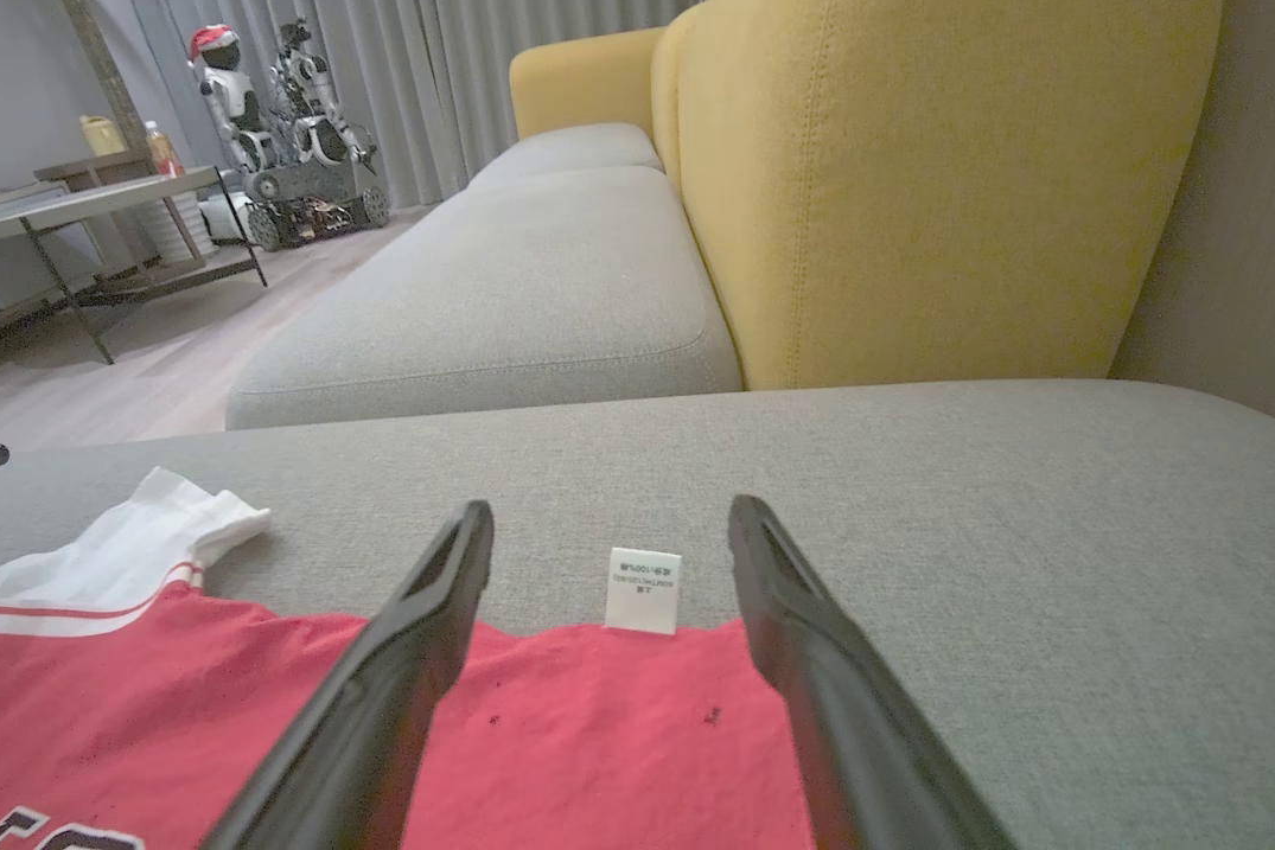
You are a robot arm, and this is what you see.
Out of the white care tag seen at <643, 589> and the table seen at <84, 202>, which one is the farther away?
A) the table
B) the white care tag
A)
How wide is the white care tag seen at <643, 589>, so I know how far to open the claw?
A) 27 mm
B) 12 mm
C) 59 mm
A)
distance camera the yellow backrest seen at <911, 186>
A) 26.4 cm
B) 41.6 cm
B)
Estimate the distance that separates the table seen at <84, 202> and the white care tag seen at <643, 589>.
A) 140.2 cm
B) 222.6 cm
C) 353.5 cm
B)
